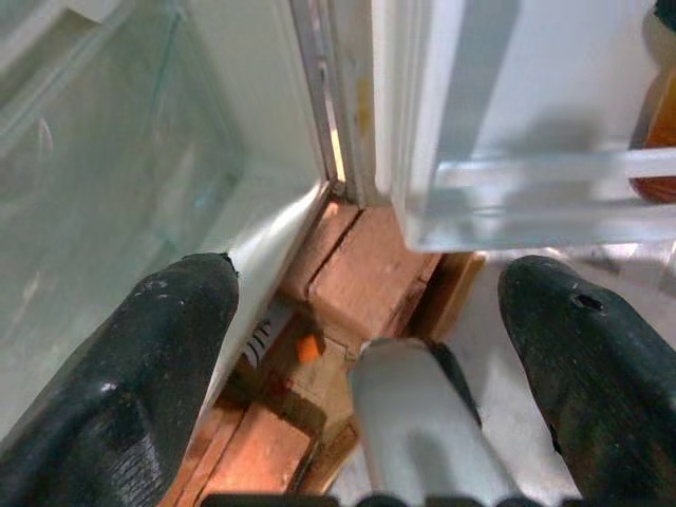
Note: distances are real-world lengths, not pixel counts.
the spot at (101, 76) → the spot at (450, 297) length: 49 cm.
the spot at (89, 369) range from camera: 6 cm.
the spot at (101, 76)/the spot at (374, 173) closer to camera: The spot at (101, 76).
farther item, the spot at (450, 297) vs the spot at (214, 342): The spot at (450, 297).
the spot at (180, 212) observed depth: 42 cm.
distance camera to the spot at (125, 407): 6 cm.
